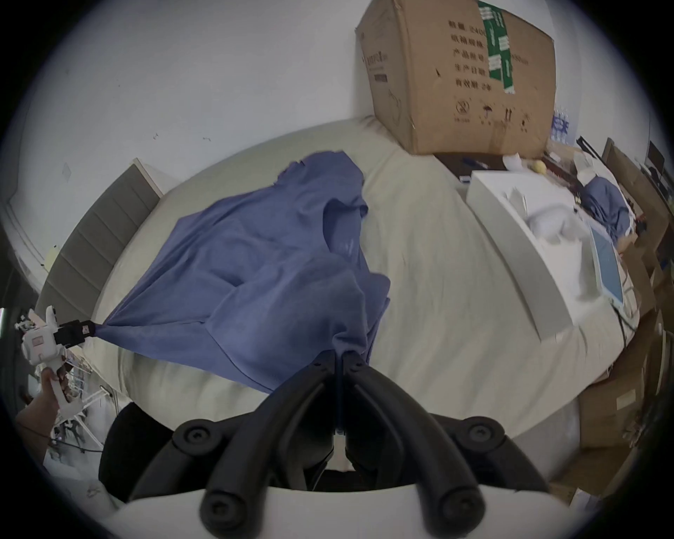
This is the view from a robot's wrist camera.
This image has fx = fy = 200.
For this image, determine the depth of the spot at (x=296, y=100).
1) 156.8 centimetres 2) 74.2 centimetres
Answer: 2
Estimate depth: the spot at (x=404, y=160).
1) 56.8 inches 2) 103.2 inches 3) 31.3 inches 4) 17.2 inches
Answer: 4
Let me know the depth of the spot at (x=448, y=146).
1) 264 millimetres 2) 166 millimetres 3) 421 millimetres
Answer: 3
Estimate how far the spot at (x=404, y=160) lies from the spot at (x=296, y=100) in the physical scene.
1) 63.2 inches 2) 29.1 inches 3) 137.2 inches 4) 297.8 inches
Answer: 2
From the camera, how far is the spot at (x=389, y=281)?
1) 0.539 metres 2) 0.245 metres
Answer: 2
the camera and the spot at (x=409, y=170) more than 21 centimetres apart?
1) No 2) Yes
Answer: 2
